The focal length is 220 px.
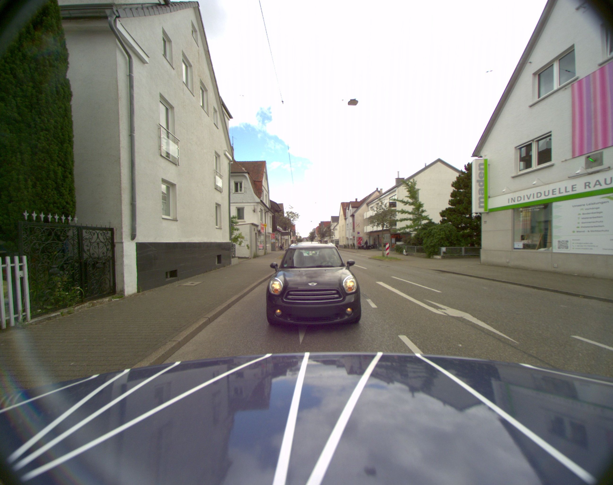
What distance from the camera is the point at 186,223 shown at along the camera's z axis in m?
8.93

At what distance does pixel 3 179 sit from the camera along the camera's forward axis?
3959 millimetres

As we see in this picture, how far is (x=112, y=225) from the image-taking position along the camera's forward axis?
5672 millimetres

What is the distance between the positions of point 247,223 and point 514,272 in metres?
21.4

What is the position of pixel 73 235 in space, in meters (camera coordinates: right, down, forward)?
(-5.96, -0.25, 5.47)

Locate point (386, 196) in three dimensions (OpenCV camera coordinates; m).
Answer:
(12.85, -7.89, 35.26)

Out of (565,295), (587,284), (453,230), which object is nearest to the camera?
(565,295)

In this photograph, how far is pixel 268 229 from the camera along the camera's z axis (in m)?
30.8

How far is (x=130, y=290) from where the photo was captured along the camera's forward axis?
6.02 m

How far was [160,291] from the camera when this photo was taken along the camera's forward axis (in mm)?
7147

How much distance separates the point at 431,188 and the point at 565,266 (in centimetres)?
2392

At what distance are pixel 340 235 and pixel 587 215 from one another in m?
52.7

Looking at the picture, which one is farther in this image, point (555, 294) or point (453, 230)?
point (453, 230)

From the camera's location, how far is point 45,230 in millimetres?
4450

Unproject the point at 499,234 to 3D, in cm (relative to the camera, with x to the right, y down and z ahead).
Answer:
(1060, -59, 1190)

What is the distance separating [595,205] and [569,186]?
3.87 feet

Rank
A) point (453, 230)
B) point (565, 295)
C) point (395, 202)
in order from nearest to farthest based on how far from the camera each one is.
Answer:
point (565, 295) < point (453, 230) < point (395, 202)

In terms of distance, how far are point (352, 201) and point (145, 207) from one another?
1789 inches

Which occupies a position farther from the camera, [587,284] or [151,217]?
[587,284]

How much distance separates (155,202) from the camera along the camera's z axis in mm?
7119

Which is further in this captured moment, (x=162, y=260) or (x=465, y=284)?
(x=465, y=284)

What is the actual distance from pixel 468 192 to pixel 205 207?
63.5 feet

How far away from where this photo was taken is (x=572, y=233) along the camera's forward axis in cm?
864
